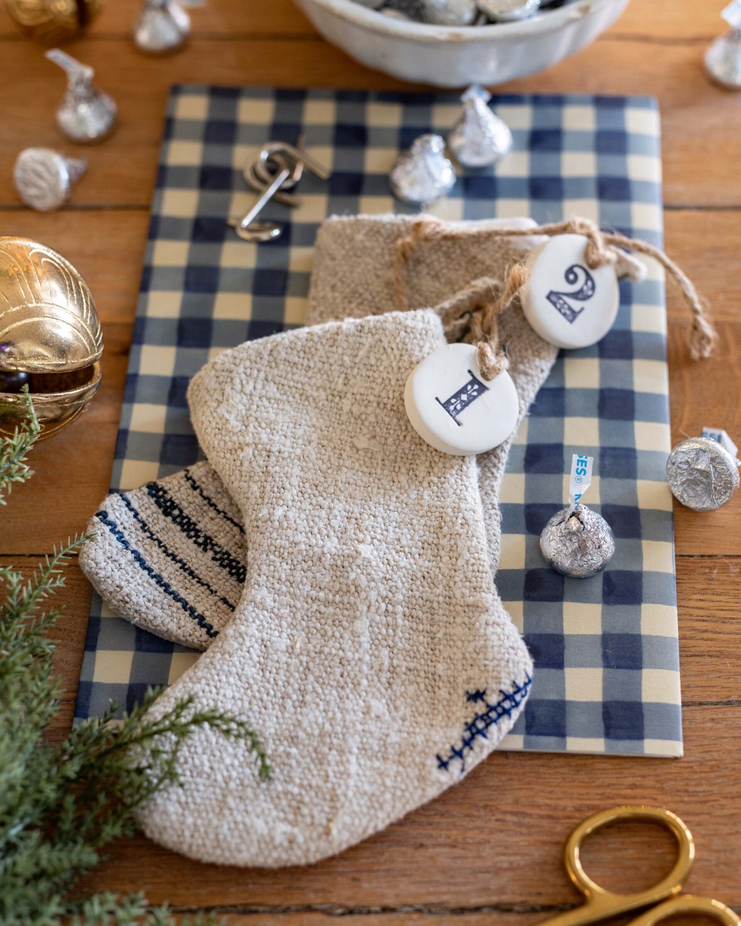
(1) i wonder if the clay tag with number 2 @ (569,294) is wider than 60 mm
Solution: Nope.
(2) Measure the width of the white clay tag @ (459,403) from the image. Measure in mm. No need to be exact. Number only.
Solution: 34
(3) distance from camera to the clay tag with number 2 @ (569,294) (mm)? No need to be exact. Number only.
Solution: 409
